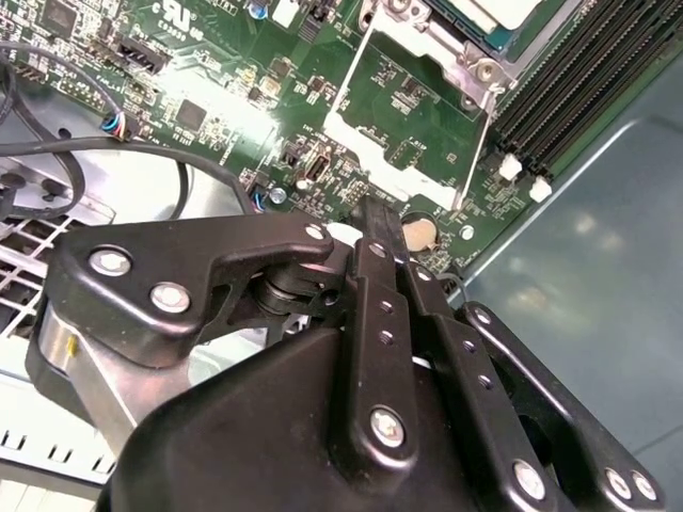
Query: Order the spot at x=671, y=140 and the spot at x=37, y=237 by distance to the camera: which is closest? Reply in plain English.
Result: The spot at x=671, y=140 and the spot at x=37, y=237 differ in depth, and the closer of them is the spot at x=671, y=140.
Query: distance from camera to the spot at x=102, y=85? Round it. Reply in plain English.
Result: In this image, the depth of the spot at x=102, y=85 is roughly 18 cm.
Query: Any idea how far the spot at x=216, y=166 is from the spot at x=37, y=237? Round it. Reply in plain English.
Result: The 3D distance between the spot at x=216, y=166 and the spot at x=37, y=237 comes to 9 cm.
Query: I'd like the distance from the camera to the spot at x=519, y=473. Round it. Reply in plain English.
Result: Along the camera's viewing axis, the spot at x=519, y=473 is 7 cm out.
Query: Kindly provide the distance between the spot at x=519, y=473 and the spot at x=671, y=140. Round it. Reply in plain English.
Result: distance from the spot at x=519, y=473 to the spot at x=671, y=140 is roughly 17 cm
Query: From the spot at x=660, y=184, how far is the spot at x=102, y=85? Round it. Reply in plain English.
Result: The spot at x=660, y=184 and the spot at x=102, y=85 are 23 cm apart.
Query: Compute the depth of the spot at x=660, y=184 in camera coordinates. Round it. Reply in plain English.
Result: In this image, the depth of the spot at x=660, y=184 is roughly 16 cm.
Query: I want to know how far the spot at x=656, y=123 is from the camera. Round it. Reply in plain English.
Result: The depth of the spot at x=656, y=123 is 18 cm.
